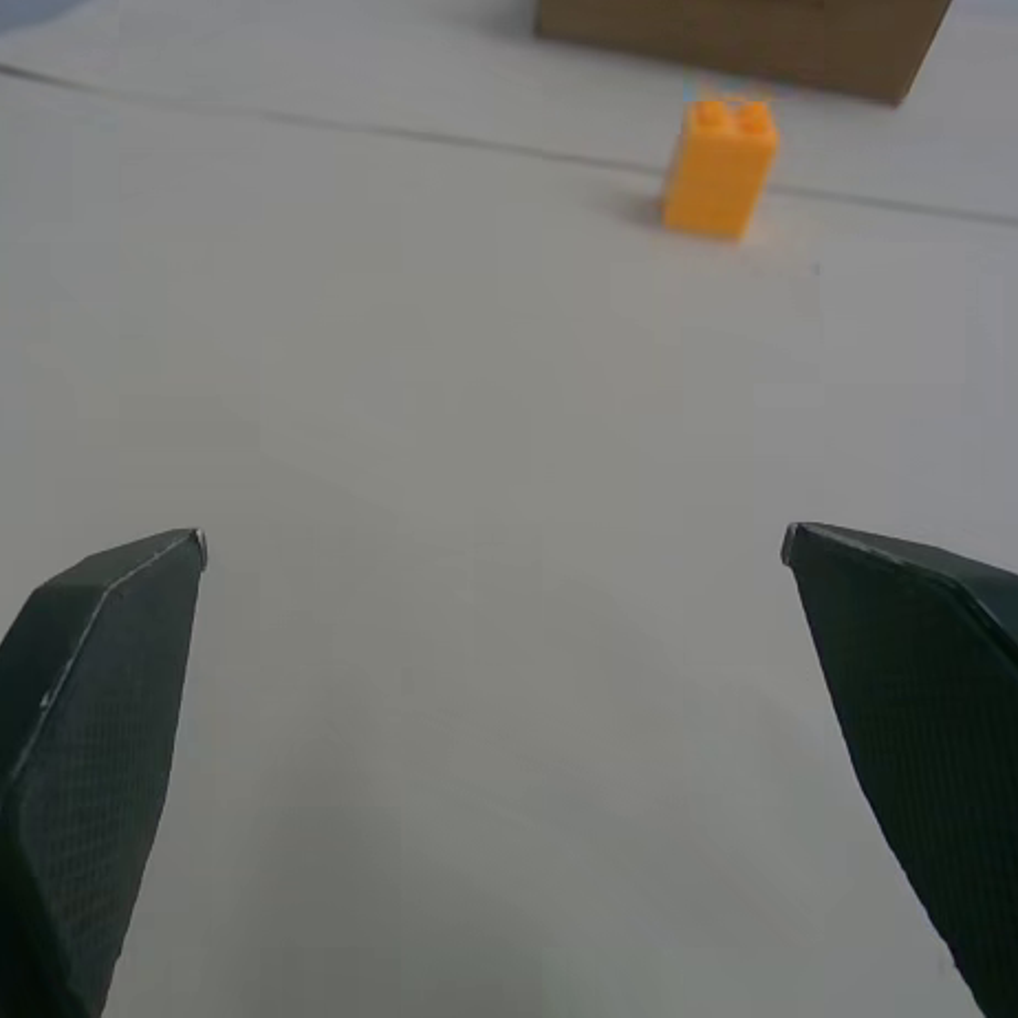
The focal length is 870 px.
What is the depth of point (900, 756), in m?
0.078
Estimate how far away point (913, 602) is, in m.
0.078
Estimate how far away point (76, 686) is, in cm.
6.5
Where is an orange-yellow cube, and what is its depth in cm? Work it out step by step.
Position in the image: (721, 170)
Endpoints: (675, 154), (766, 179)
Size in the image = √((766 − 675)² + (179 − 154)²) = 94 px
Physical size ≈ 3.3 cm
Depth = focal length × physical size / size in the image = 870 × 3.3 / 94 = 30.5 cm
